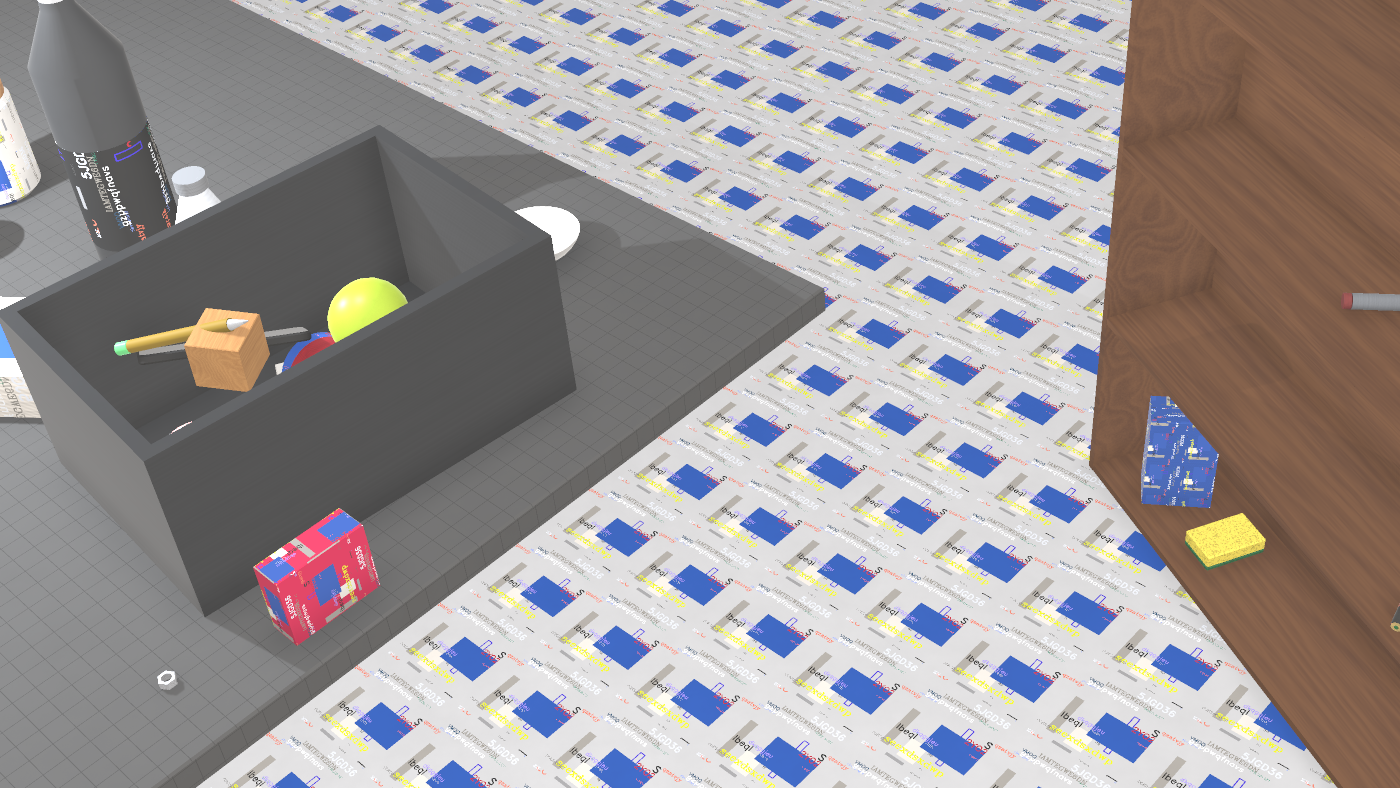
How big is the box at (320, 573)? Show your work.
Physical size ≈ 9.0 cm
Endpoints: (269, 610), (367, 541)
Size in pixels = √((367 - 269)² + (610 - 541)²) = 120 px
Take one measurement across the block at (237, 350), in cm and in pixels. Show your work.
Physical size ≈ 7.2 cm
Endpoints: (184, 345), (269, 354)
Size in pixels = √((269 - 184)² + (354 - 345)²) = 85 px
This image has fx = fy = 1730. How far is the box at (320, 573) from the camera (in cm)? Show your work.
Distance from the camera = focal length · physical size / size in pixels = 1730 · 9.0 / 120 = 129.8 cm
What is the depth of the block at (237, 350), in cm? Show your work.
Distance from the camera = focal length · physical size / size in pixels = 1730 · 7.2 / 85 = 146.5 cm
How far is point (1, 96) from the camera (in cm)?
181.1
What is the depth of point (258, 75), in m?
2.034
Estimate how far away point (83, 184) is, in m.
1.661
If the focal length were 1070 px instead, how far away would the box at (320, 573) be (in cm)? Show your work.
Distance from the camera = focal length · physical size / size in pixels = 1070 · 9.0 / 120 = 80.2 cm
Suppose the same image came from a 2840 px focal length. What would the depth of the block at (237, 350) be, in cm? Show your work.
Distance from the camera = focal length · physical size / size in pixels = 2840 · 7.2 / 85 = 240.6 cm
